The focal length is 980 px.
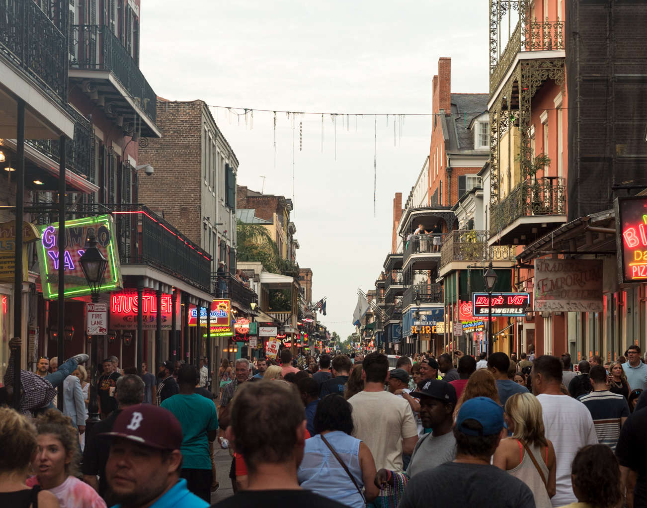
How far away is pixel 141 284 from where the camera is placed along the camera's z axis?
2303cm

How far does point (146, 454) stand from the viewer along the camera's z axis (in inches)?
128

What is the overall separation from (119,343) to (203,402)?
70.0ft

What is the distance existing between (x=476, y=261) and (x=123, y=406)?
1368 inches

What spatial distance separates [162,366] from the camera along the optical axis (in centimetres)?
1768

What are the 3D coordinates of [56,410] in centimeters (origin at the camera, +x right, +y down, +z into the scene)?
(-162, 95, 599)

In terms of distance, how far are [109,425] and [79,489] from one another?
93.0 inches

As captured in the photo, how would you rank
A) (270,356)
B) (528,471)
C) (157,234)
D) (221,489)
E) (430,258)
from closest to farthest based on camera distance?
(528,471)
(221,489)
(157,234)
(270,356)
(430,258)

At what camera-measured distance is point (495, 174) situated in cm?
3073

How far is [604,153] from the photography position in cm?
2397

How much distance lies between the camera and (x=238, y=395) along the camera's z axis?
9.99 feet

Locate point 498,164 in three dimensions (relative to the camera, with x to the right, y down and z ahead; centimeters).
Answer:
(525, -267, 2934)

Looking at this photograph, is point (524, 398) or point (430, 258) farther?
point (430, 258)

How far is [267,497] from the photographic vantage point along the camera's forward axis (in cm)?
276

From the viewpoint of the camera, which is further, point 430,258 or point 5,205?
point 430,258

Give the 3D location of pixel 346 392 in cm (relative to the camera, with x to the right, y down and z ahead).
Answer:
(23, 142, 1005)

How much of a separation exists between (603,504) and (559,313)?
25.4 meters

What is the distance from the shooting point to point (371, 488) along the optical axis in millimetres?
6186

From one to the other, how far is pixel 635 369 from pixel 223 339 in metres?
45.3

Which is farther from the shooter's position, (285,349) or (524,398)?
(285,349)

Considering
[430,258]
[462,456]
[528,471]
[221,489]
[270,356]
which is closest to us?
[462,456]

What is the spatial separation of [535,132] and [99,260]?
723 inches

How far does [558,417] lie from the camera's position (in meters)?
6.79
